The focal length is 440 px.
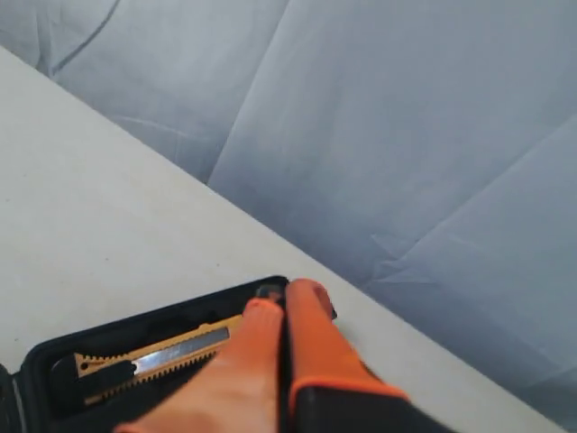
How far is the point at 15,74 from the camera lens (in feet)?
1.502

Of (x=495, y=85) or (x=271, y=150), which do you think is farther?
(x=271, y=150)

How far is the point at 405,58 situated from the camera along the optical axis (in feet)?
1.189

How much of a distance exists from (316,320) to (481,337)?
47.0cm

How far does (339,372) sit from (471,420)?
434 millimetres

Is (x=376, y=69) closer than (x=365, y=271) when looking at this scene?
Yes

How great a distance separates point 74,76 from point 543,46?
0.513m

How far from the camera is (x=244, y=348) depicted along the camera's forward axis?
83 mm

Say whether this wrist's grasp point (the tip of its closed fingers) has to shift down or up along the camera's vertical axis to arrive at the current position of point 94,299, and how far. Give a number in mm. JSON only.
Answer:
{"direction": "down", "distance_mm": 49}

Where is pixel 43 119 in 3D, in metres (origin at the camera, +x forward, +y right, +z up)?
(0.440, -0.239, 0.078)

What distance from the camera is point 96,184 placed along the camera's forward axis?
1.380 ft

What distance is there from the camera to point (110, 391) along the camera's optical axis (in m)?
0.292

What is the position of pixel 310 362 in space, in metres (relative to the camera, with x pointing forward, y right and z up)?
(0.079, 0.004, -0.029)

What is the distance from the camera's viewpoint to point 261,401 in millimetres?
66

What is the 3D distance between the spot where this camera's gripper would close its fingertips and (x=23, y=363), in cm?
24.7

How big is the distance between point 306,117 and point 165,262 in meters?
0.192

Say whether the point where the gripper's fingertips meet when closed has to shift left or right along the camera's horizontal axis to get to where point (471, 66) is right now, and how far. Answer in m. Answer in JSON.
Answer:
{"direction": "right", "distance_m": 0.141}

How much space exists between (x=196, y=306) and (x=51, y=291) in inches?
4.43

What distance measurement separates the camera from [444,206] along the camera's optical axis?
0.424 metres

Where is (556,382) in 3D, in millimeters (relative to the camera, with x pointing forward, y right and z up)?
(483, 290, -197)

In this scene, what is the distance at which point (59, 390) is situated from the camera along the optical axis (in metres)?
0.280

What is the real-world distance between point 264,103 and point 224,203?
0.112 meters

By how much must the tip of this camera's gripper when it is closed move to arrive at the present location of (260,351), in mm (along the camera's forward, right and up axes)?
(-38, -4, 4)

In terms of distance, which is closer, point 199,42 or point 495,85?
point 495,85

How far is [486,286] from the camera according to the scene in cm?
45.4
